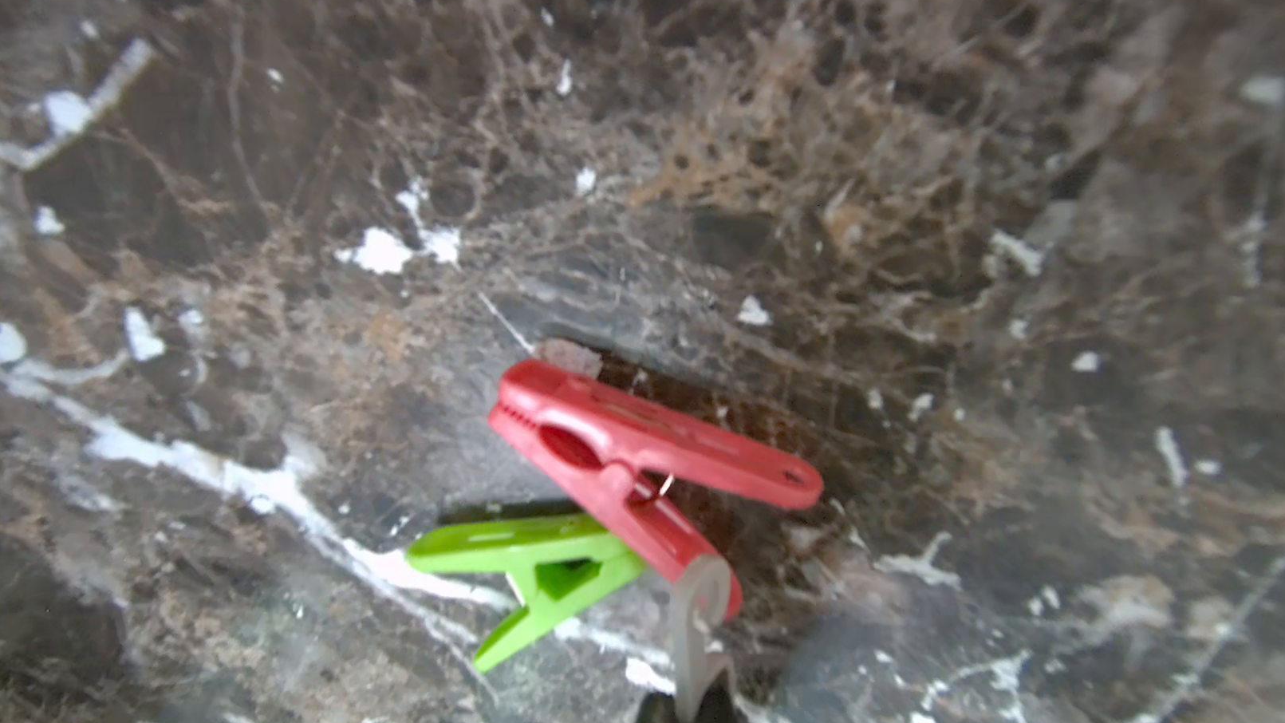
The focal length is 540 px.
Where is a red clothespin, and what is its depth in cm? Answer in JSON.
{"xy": [595, 435], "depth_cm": 8.8}
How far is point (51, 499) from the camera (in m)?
0.136
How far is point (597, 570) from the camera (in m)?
0.103
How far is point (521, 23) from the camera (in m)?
0.080
